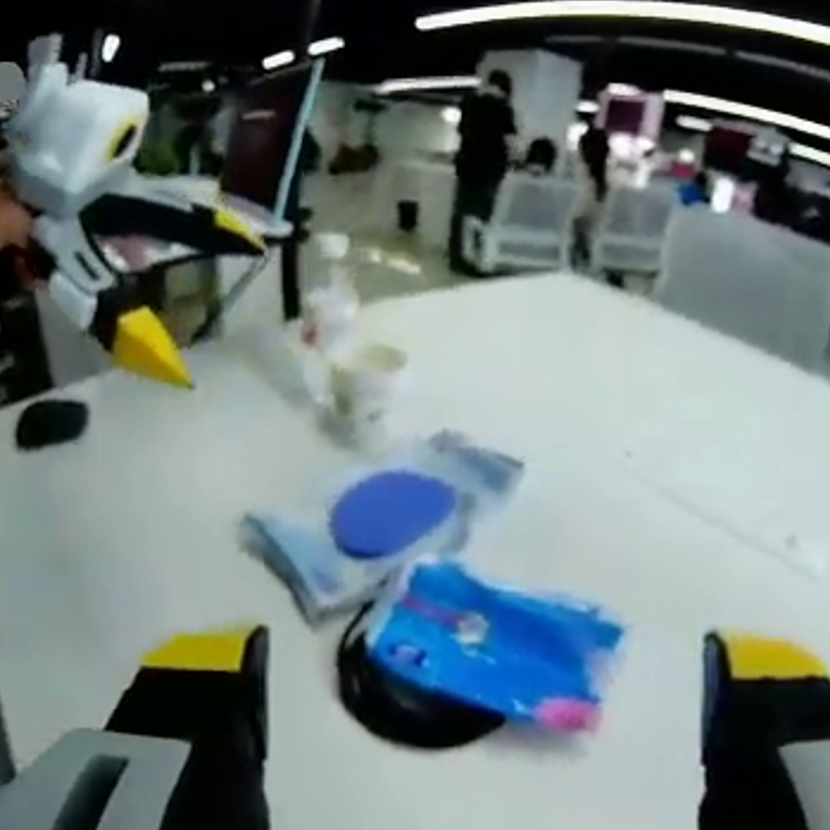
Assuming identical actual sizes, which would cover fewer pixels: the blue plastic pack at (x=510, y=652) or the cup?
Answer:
The cup.
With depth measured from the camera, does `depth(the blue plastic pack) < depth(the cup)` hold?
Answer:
Yes.
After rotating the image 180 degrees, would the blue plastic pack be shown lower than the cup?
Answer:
No.
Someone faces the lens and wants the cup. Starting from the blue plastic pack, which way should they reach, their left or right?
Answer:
Right.
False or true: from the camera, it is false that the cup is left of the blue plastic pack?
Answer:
False.
